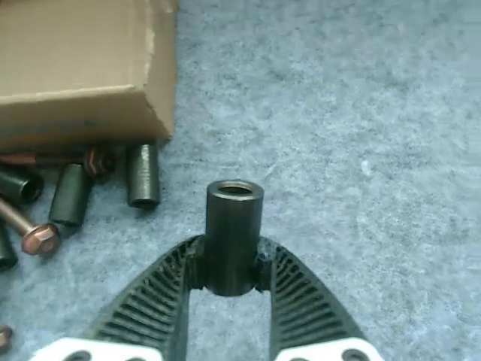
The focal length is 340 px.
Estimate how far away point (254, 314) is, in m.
0.18
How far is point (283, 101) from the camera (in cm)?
21.7
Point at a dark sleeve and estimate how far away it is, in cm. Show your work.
Pixel: (234, 234)
Opposite edges: (228, 295), (236, 179)
Span in pixels = sqrt((236 - 228)^2 + (295 - 179)^2) = 116 px
Physical span: about 3.7 cm
Depth = focal length * physical span / span in pixels = 340 * 3.7 / 116 = 10.8 cm
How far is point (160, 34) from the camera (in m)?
0.20
